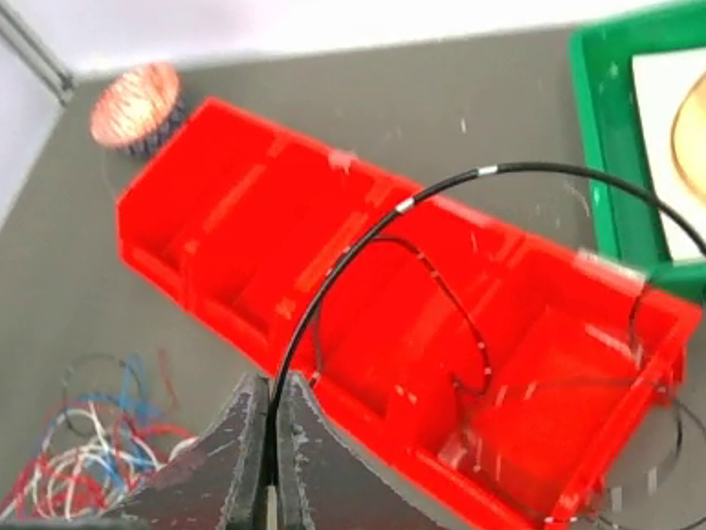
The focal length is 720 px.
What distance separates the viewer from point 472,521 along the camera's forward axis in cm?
45.7

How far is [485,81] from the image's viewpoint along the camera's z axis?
0.700 meters

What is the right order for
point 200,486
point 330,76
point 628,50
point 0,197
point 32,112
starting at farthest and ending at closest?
point 32,112 → point 0,197 → point 330,76 → point 628,50 → point 200,486

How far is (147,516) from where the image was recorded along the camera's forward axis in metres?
0.074

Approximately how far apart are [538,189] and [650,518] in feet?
0.895

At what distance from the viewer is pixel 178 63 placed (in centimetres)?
91.1

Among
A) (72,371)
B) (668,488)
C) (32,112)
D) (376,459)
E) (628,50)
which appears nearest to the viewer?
(668,488)

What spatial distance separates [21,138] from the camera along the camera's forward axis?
96.8 cm

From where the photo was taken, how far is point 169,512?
0.250 feet

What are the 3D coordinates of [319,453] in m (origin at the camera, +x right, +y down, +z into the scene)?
(-0.005, 0.026, 0.098)

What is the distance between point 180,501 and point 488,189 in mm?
575

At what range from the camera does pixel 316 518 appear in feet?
0.248

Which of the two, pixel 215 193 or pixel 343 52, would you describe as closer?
pixel 215 193

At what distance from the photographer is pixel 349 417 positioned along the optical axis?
51.4cm

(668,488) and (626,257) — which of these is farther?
(626,257)

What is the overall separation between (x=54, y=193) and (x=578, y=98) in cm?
60.7

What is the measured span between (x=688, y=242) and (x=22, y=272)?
2.198 ft

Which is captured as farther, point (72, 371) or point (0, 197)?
point (0, 197)

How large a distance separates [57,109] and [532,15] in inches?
25.85

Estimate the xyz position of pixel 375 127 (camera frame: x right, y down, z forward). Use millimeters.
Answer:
(20, -135, 719)

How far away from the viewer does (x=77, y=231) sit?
0.796 m

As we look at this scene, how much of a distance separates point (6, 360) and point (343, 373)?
389 mm

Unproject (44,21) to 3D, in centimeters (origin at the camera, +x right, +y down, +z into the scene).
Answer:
(-41.0, -32.5, 93.0)
